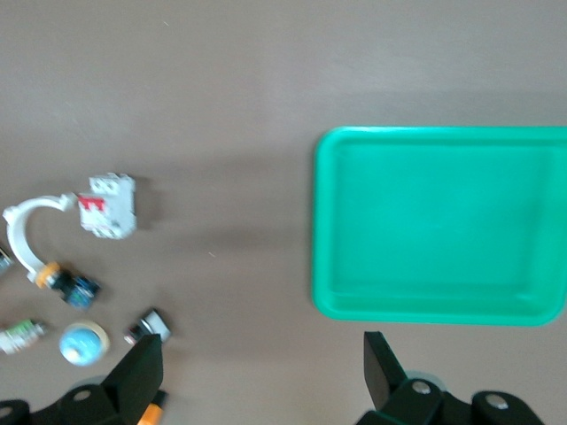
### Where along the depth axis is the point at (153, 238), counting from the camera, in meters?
0.499m

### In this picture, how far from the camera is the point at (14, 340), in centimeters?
53.3cm

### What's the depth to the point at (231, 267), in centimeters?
50.2cm

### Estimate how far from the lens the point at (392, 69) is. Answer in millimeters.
419mm

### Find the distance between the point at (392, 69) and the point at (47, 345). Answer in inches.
26.6in

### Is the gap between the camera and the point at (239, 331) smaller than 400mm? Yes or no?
no

